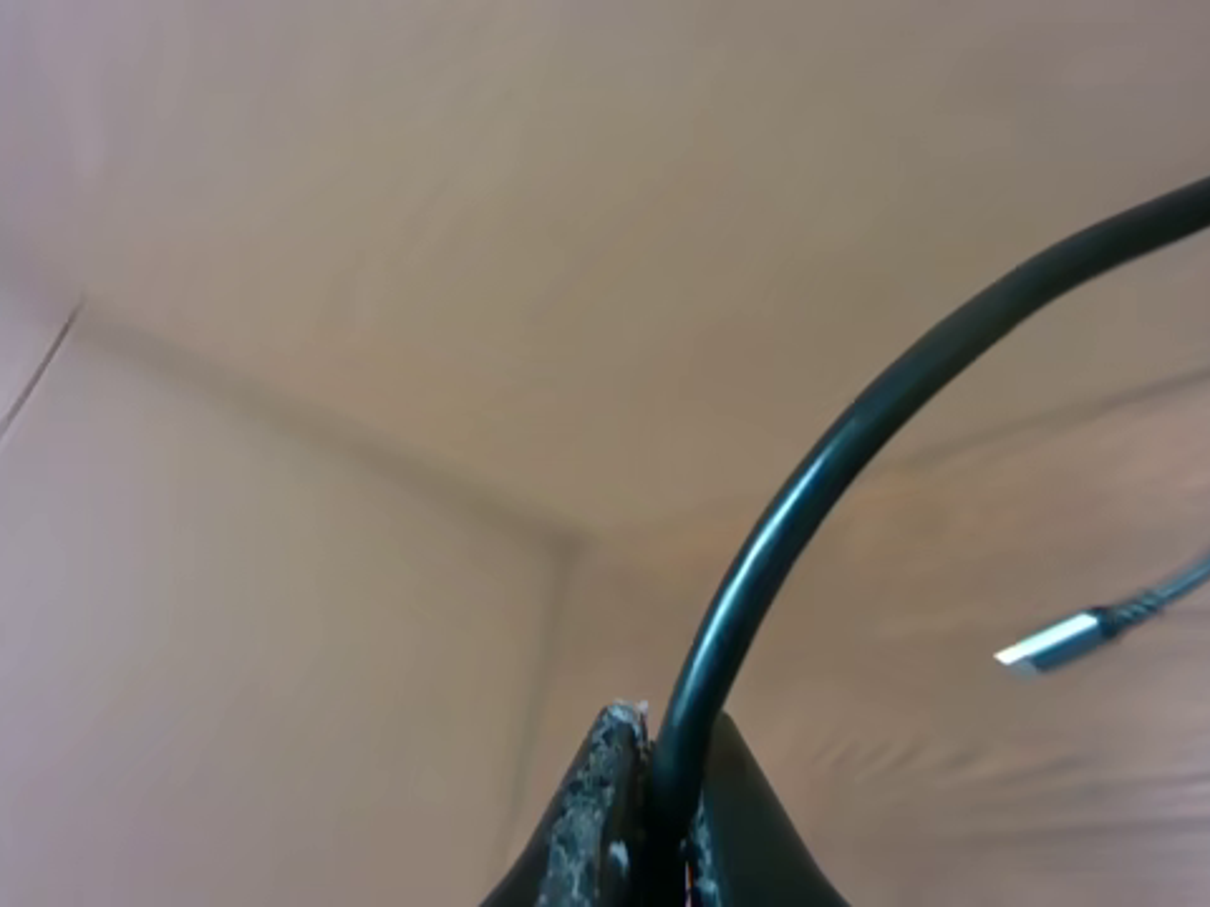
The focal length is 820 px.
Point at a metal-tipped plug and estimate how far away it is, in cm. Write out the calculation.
Pixel: (1082, 631)
Edge pixels: (1011, 668), (1108, 619)
Span in pixels = sqrt((1108 - 1011)**2 + (668 - 619)**2) = 109 px
Physical span ~ 7.6 cm
Depth = focal length * physical span / span in pixels = 820 * 7.6 / 109 = 57.2 cm
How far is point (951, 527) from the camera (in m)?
0.683
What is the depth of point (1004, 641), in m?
0.606
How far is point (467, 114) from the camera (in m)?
0.469
